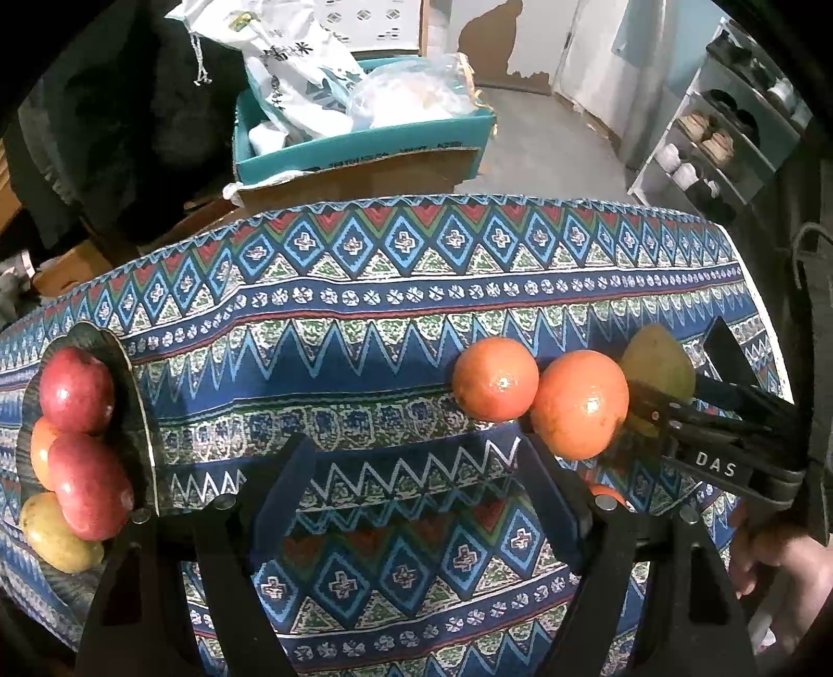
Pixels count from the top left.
The teal box at (472,130) is the goal; which way does the larger round orange at (579,408) move relative to the camera: farther or closer?
(a) closer
(b) farther
(b)
compared to the teal box at (472,130), is the small orange at (495,372) closer to or farther from the camera?
(a) closer
(b) farther
(a)
In which direction, left or right, would the larger round orange at (579,408) need to slide to be horizontally centred in this wrist-camera image?
(a) left
(b) right
(a)
Quick check: is the small orange at (495,372) less than 2cm wide?
(a) No
(b) Yes
(a)
In the wrist camera image, which vertical direction is the teal box at (472,130) from the small orange at (495,372)? Select down or up.
(a) up
(b) down
(a)
Toward the larger round orange at (579,408), does the teal box at (472,130) need to move up or down in the image?
(a) down
(b) up
(a)
